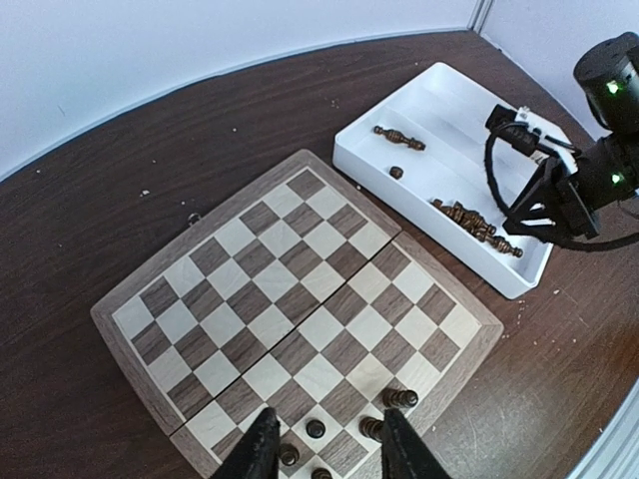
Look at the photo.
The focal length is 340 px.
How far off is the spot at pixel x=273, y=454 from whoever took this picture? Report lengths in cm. 8.1 centimeters from the camera.
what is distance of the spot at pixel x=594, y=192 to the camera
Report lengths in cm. It's 23.5 centimeters away.
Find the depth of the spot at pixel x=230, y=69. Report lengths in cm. It's 47.2 centimeters away.
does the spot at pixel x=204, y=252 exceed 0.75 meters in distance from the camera no
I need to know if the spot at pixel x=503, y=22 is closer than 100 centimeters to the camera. yes
